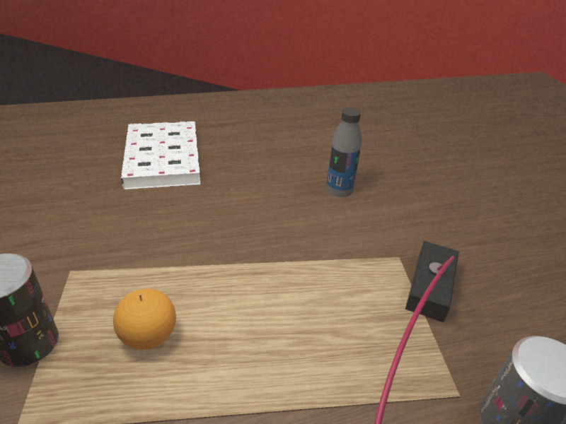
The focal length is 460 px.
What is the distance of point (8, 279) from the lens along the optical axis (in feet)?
1.539

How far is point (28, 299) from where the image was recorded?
0.483 metres

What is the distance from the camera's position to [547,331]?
60.8 cm

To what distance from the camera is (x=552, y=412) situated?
1.387 ft

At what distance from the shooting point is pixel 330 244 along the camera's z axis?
722mm

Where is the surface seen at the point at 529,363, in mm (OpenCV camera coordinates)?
(234, 144, 439)

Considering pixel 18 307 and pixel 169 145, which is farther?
pixel 169 145

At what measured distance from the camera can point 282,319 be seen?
59.9 centimetres

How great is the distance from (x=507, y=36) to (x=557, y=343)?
2.453m

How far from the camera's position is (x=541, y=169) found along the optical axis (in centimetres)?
92.8

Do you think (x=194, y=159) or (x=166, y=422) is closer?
(x=166, y=422)

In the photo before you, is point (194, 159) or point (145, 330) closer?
point (145, 330)

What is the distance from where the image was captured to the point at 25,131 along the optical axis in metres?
0.946

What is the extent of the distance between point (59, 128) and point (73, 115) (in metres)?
0.062

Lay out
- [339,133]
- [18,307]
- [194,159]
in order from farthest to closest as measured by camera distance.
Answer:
[194,159]
[339,133]
[18,307]

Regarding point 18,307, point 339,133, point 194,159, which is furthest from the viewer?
point 194,159

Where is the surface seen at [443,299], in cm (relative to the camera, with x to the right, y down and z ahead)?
(20.8, 11.4, 59.6)

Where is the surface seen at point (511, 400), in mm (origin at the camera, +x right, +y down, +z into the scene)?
(222, 184, 450)

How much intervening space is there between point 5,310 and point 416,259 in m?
0.539

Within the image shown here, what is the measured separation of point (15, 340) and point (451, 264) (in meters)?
0.550

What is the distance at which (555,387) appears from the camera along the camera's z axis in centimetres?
42.0

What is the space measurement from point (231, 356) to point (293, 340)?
78 millimetres

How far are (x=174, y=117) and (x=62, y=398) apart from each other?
66.5 centimetres
